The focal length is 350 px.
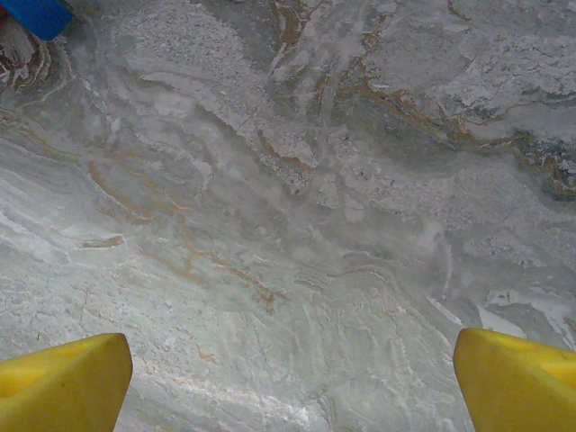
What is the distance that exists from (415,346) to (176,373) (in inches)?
5.41

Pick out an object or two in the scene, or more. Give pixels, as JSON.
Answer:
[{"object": "blue cap", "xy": [36, 13]}]

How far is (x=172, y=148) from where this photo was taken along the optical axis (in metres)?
0.210

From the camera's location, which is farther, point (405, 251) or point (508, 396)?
point (405, 251)

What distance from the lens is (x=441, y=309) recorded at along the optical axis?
199 millimetres

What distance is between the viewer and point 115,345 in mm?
87

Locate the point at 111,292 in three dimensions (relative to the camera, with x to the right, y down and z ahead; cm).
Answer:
(-10.5, 4.5, 20.5)

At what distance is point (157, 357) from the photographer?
20.2cm

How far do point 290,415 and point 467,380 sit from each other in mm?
138

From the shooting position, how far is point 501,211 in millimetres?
202

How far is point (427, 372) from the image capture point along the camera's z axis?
19.7 cm

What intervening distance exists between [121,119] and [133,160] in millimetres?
27

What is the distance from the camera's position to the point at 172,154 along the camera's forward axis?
0.210 meters

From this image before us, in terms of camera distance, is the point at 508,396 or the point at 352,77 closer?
the point at 508,396

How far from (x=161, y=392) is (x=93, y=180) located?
0.131 meters

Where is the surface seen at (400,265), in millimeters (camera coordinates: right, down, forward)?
(64, 28, 202)

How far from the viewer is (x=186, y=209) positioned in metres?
0.207

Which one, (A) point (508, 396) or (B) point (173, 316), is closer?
(A) point (508, 396)
